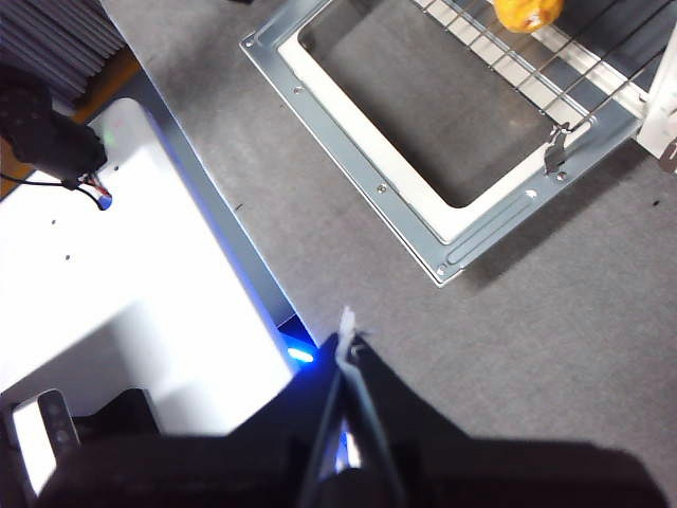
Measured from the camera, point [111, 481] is 2.0 in away.
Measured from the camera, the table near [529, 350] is 13.0 in away.
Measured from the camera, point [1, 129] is 15.9 in away.
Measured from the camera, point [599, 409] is 12.1 in away.
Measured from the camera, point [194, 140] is 18.8 in away.
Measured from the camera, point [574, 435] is 12.2 in away.
